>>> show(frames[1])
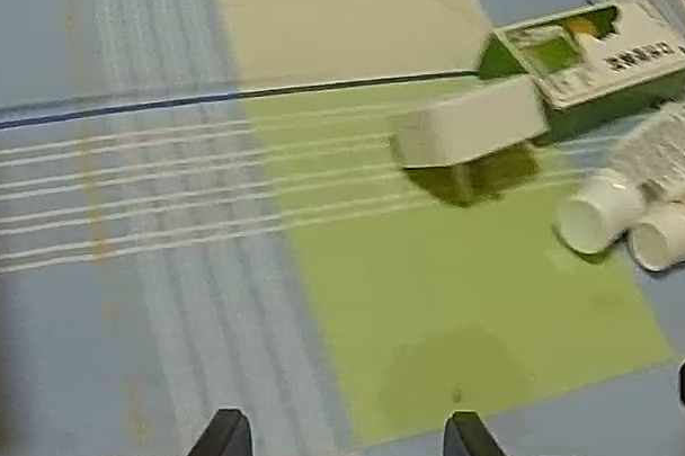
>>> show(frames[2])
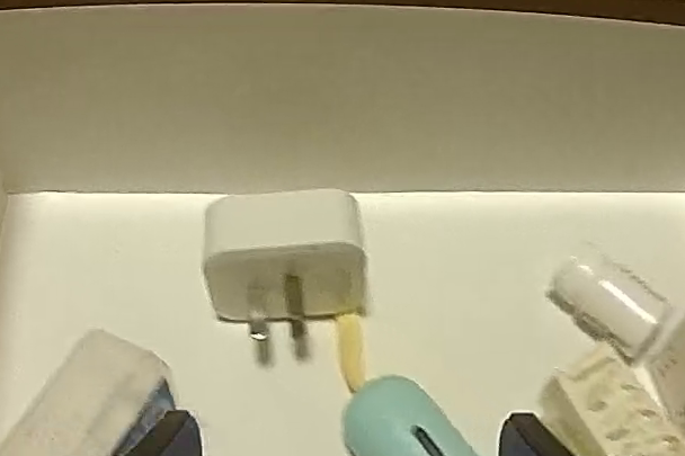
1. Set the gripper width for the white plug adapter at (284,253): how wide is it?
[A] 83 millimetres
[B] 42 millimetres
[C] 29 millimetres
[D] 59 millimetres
D
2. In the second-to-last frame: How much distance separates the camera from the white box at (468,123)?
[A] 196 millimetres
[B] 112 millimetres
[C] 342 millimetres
C
